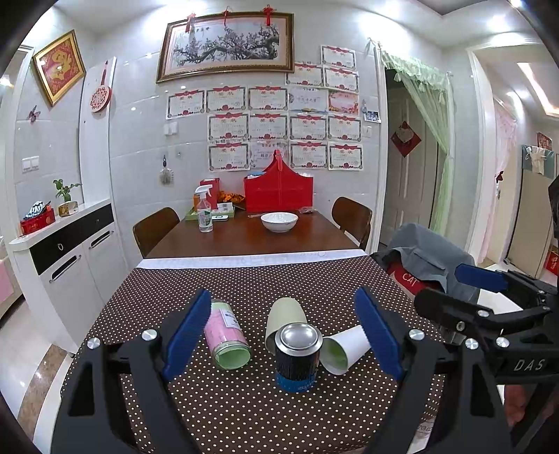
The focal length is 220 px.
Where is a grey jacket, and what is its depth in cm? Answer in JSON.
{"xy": [430, 255], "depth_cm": 66.2}
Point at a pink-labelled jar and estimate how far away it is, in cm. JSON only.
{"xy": [225, 335], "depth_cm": 31.3}
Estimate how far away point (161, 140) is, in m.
1.20
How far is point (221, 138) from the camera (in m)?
1.27
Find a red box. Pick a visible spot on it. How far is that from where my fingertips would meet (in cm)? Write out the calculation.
Where the fingertips would meet: pixel (280, 290), depth ~ 13.1 cm
Red box: pixel (278, 189), depth ~ 123.8 cm
Ahead = object depth - fingertip depth = 123.8 - 13.1 = 110.7 cm
Right of the fingertips ~ -1.4 cm
Down from the fingertips ~ -29.7 cm
Distance = sqrt(ahead**2 + right**2 + down**2) = sqrt(110.7**2 + (-1.4)**2 + (-29.7)**2) = 114.6 cm
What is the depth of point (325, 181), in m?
1.46
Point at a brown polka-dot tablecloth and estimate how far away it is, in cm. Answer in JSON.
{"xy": [245, 402], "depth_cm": 25.0}
